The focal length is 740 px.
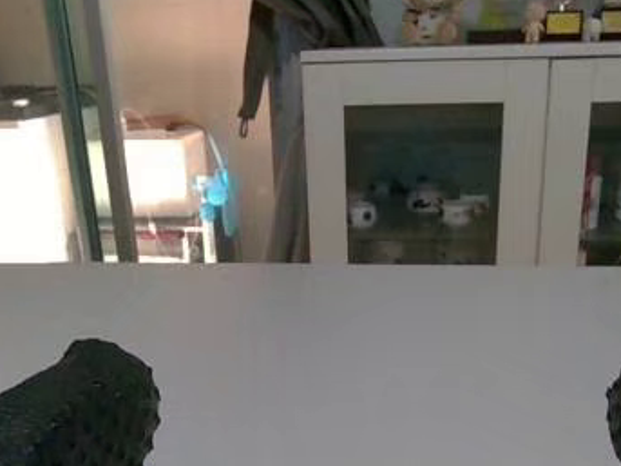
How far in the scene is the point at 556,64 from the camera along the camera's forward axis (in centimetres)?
100.2

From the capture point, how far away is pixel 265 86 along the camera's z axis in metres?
1.426

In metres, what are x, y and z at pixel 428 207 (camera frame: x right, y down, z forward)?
(0.175, -0.036, 1.094)

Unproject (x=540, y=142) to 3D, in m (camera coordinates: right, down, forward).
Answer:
(0.322, -0.125, 1.031)

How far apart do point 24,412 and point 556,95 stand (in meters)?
1.025

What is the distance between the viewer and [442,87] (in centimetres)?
103.6

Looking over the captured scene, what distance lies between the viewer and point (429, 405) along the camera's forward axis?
393 millimetres

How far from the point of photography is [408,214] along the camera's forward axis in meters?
1.102

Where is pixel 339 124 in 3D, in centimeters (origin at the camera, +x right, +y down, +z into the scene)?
(4.2, -15.3, 106.9)

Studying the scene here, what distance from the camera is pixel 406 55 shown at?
40.83 inches

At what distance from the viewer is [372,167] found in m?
1.090

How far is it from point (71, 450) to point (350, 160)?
102.1cm

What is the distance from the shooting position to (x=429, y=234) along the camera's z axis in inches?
43.49

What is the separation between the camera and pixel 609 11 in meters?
1.191

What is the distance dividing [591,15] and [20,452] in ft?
4.268
